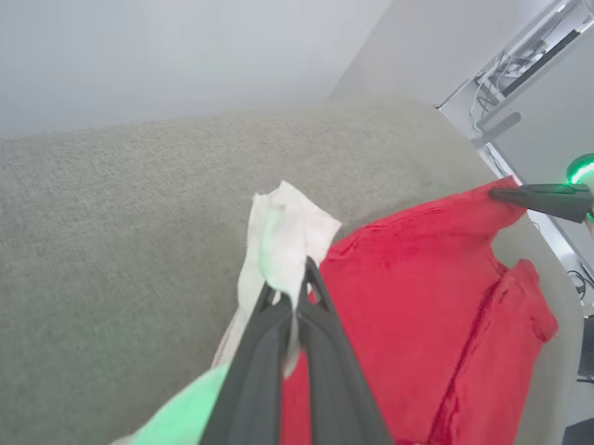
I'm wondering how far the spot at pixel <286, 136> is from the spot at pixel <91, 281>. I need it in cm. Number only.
23.3

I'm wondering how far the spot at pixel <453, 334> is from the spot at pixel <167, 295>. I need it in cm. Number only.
25.8

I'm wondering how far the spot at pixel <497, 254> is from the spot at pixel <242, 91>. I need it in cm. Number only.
42.9

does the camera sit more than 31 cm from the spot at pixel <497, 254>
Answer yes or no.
yes

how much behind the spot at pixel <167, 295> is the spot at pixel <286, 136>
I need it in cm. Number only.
14.4

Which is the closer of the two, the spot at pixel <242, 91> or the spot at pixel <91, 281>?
spot at pixel <91, 281>

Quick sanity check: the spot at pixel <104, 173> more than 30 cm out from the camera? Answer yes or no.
no

